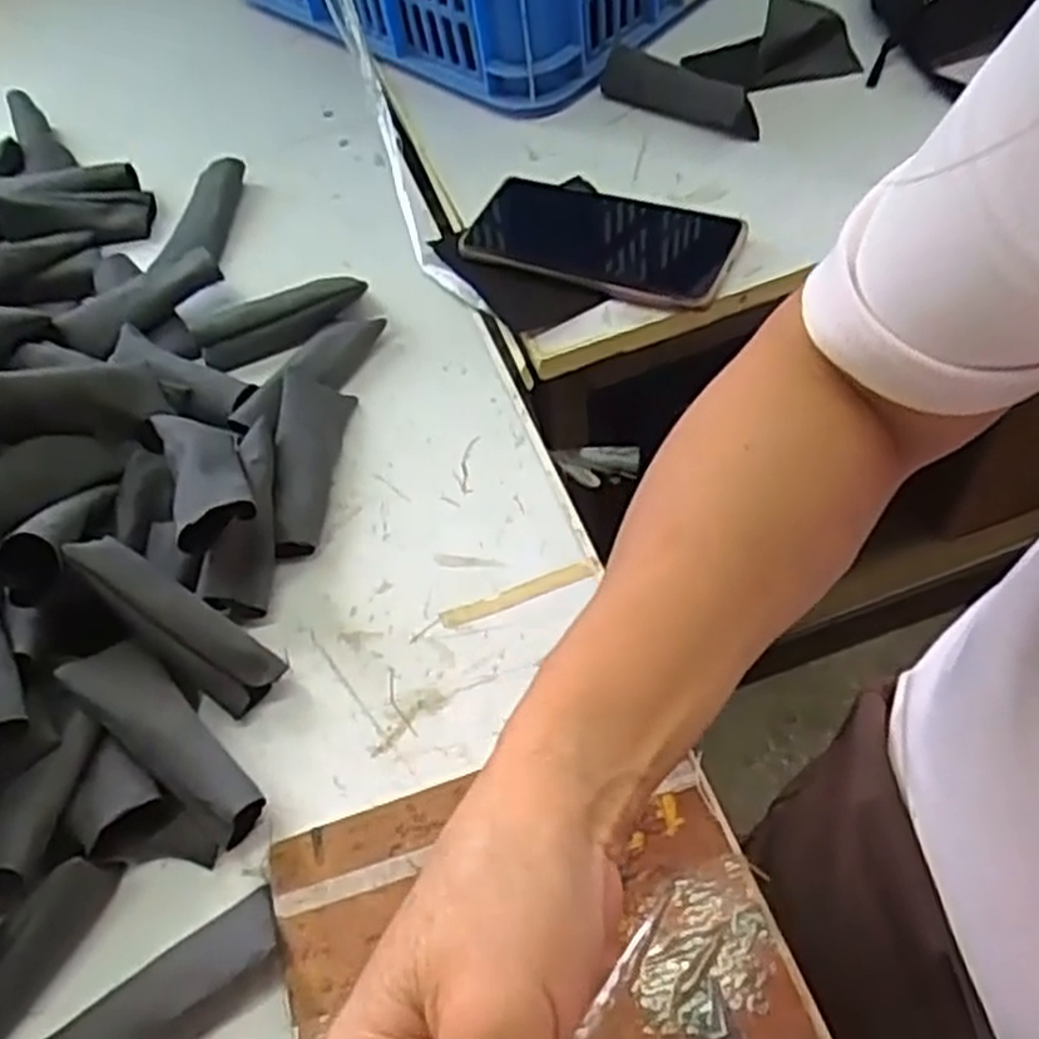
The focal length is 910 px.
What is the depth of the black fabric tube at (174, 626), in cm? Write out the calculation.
Edge pixels: (68, 544), (263, 697)
True size ≈ 11.1 cm
Size in the image = √((263 − 68)² + (697 − 544)²) = 248 px
Distance = focal length × true size / size in the image = 910 × 11.1 / 248 = 40.7 cm
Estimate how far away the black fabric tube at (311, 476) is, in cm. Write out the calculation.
Edge pixels: (317, 380), (291, 557)
True size ≈ 9.5 cm
Size in the image = √((317 − 291)² + (557 − 380)²) = 179 px
Distance = focal length × true size / size in the image = 910 × 9.5 / 179 = 48.3 cm
